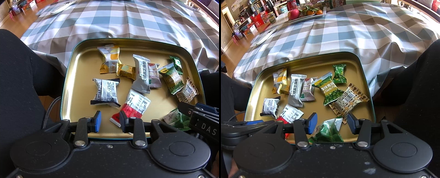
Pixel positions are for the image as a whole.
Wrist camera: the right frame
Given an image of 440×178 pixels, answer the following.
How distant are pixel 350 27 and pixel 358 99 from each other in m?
0.345

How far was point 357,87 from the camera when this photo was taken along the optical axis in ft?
0.738

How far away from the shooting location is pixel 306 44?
34.1 cm

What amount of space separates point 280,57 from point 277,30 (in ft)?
1.260

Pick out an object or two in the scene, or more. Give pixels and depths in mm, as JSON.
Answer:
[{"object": "green garlic pea packet", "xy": [330, 90], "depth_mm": 207}, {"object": "grey sesame crisp packet", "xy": [295, 91], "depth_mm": 216}, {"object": "fruit plate", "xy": [305, 15], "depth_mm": 479}, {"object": "brown patterned packet", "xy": [349, 102], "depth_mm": 191}, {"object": "checked tablecloth", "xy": [344, 31], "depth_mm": 370}, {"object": "gold tin tray", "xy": [255, 93], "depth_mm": 238}]

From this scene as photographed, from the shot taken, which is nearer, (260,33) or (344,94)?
(344,94)

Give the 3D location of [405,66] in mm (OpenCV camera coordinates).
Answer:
(249, -83, 284)

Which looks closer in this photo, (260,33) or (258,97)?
(258,97)

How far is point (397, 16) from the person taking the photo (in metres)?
0.384

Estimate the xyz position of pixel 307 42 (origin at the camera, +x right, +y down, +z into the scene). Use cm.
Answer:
(-9.9, -17.7, 34.8)

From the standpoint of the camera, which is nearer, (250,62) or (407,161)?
(407,161)

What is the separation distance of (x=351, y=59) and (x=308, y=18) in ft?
1.565

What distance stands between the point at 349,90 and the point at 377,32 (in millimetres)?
314

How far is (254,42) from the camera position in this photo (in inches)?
20.84

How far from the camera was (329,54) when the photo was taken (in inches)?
9.63

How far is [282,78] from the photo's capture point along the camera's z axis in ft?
0.827

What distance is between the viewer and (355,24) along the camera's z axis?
39.9cm

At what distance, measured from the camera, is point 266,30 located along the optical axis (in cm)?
58.0
